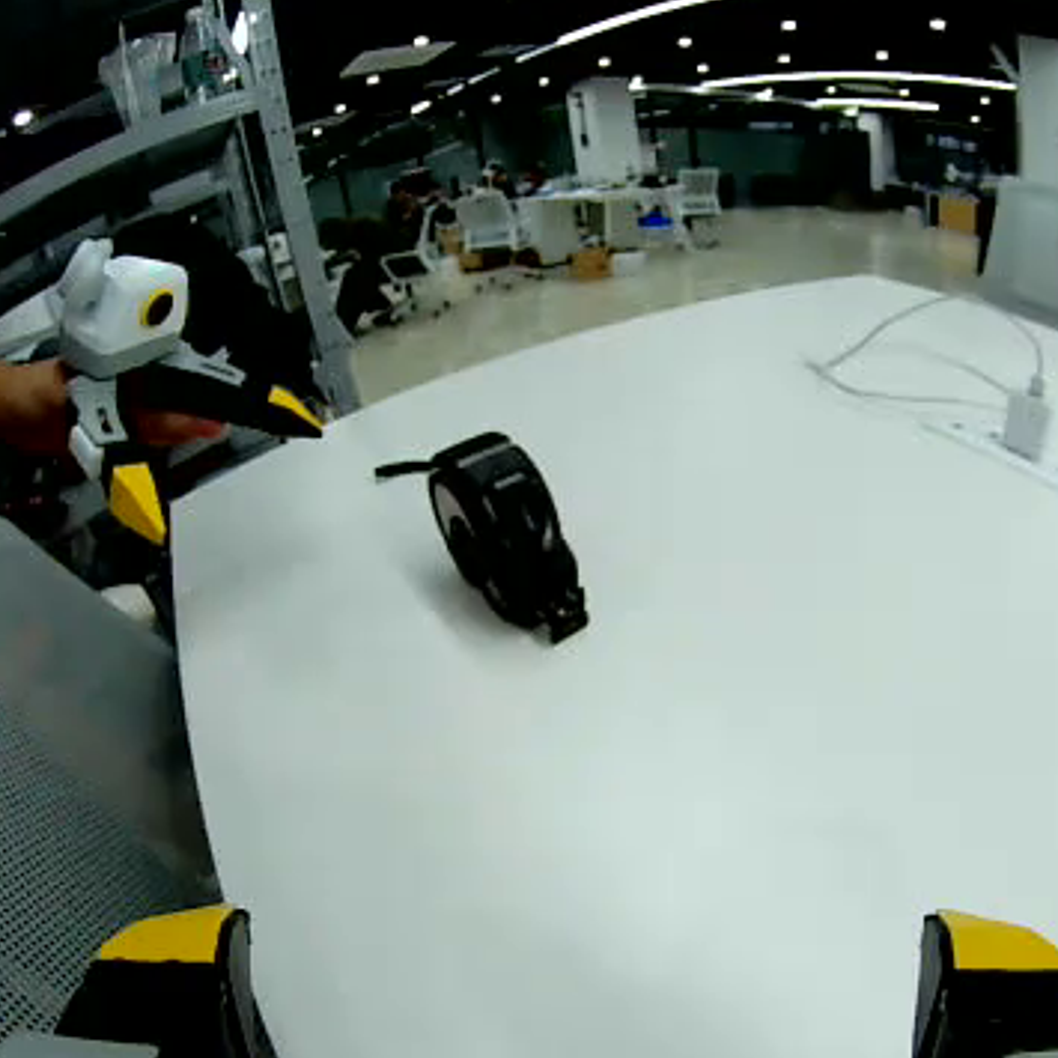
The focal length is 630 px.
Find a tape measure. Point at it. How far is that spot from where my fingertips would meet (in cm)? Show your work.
Where the fingertips would meet: pixel (603, 894), depth ≈ 12.5 cm
Tape measure: pixel (505, 526), depth ≈ 28.8 cm
Forward = object depth - fingertip depth = 28.8 - 12.5 = 16.3 cm
Right of the fingertips ≈ -4.1 cm
Down from the fingertips ≈ -9.9 cm
Straight-line distance = √(forward² + right² + down²) = √(16.3² + (-4.1)² + (-9.9)²) = 19.5 cm
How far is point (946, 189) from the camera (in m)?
3.954
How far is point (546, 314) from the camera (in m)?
3.110
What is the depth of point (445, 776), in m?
0.257
